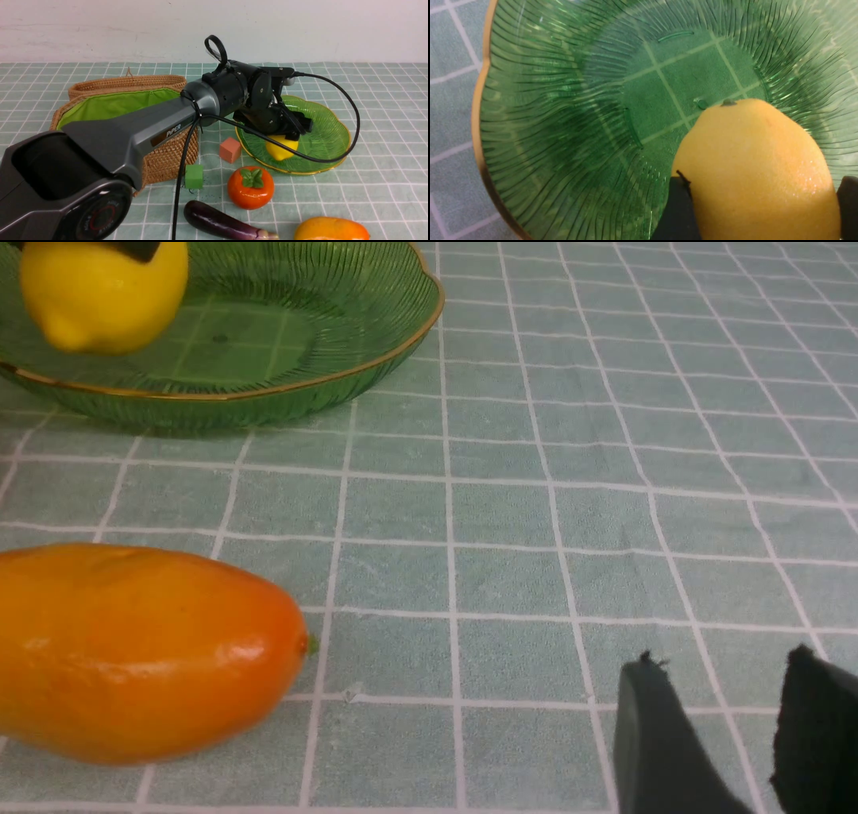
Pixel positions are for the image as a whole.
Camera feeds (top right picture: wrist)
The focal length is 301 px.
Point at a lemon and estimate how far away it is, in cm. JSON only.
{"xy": [758, 166], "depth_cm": 10.1}
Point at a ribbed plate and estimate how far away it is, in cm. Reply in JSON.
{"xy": [564, 117], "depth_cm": 16.7}
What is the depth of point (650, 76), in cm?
19.7
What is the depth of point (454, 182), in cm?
15.8
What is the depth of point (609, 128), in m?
0.182
